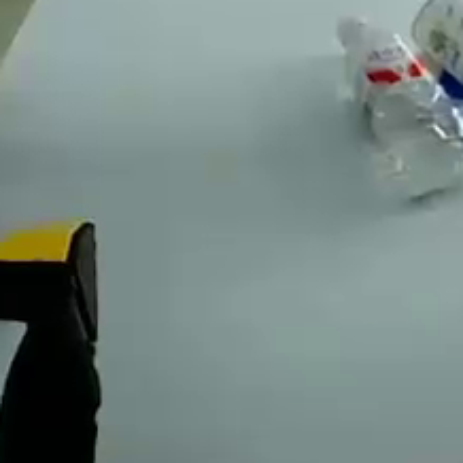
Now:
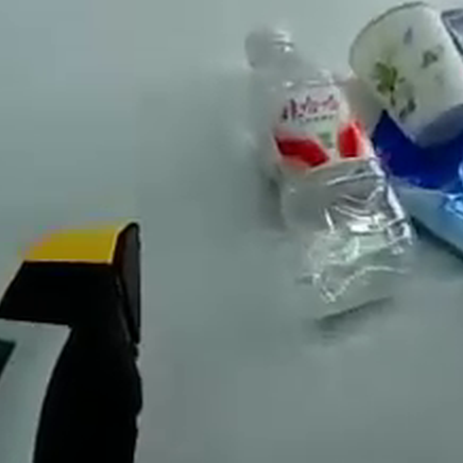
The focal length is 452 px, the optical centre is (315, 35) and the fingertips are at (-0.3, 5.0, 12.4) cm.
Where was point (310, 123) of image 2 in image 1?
[388, 61]
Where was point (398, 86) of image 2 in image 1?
[447, 43]
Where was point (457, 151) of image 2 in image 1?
out of view
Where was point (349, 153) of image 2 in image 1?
[415, 76]
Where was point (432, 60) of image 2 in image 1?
out of view
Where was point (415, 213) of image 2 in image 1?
out of view
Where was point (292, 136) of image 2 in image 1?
[377, 68]
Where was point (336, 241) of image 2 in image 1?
[416, 147]
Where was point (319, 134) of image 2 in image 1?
[394, 66]
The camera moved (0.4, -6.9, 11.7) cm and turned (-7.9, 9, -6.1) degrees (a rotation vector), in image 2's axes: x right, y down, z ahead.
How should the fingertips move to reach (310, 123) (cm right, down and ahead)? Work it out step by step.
In image 1: (388, 61)
Lens distortion: small
Corrected for the turn = (388, 61) rotated by (7.9, -9, 6.1) degrees = (317, 2)
Disparity in y = 2 - 123 = -121 px
Pixels from centre = 2 - 35 = -33 px
Depth = (focal length * move down - pixels from centre * move ahead) / disparity = (452 * (-6.9) - (-33) * 11.7) / (-121) = (-3118.8 - (-386.1)) / (-121) = -2732.7 / (-121) = 22.6 cm
Right of the camera = (x - centre x) * depth / focal length = (310 - 315) * 22.6 / 452 = -0.2 cm
Down from the camera = (y - centre y) * depth / focal length = (123 - 35) * 22.6 / 452 = 4.4 cm
Offset = (right, down, depth) - fingertips = (-0.2, 4.4, 22.6) - (-0.3, 5.0, 12.4) = (0.1, -0.6, 10.2) cm
Between the fingers? no
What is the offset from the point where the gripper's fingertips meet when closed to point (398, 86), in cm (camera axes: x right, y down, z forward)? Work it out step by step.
In image 1: (447, 43)
Lens distortion: small
Corrected for the turn = (447, 43) rotated by (7.9, -9, 6.1) degrees = (375, -9)
Disparity in y = -9 - 86 = -95 px
Pixels from centre = -9 - 35 = -44 px
Depth = (focal length * move down - pixels from centre * move ahead) / disparity = (452 * (-6.9) - (-44) * 11.7) / (-95) = (-3118.8 - (-514.8)) / (-95) = -2604 / (-95) = 27.4 cm
Right of the camera = (x - centre x) * depth / focal length = (398 - 315) * 27.4 / 452 = 5.0 cm
Down from the camera = (y - centre y) * depth / focal length = (86 - 35) * 27.4 / 452 = 3.1 cm
Offset = (right, down, depth) - fingertips = (5.0, 3.1, 27.4) - (-0.3, 5.0, 12.4) = (5.3, -1.9, 15.0) cm
Between the fingers? no
